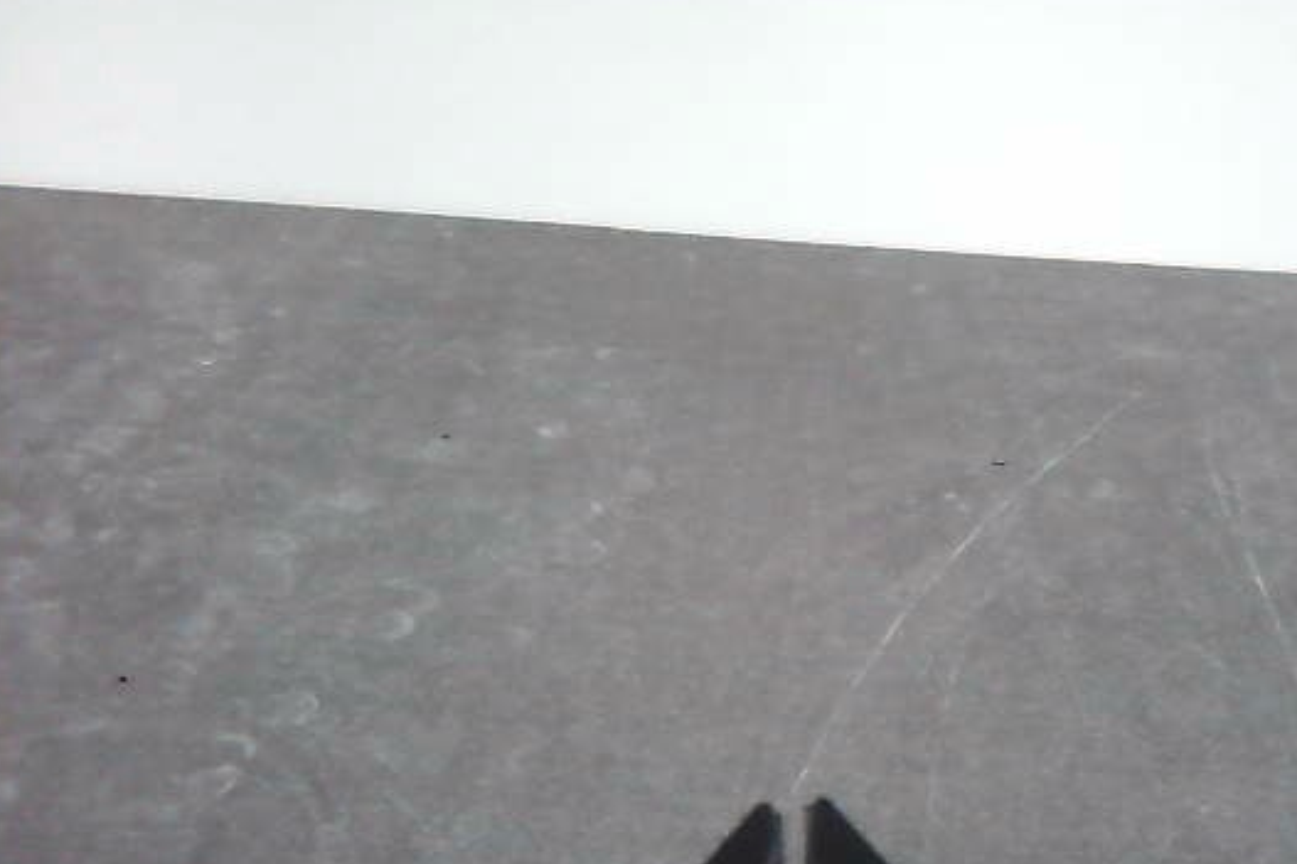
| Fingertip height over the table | 11.8 cm |
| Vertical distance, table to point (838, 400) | 0.0 cm |
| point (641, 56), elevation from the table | 9.8 cm |
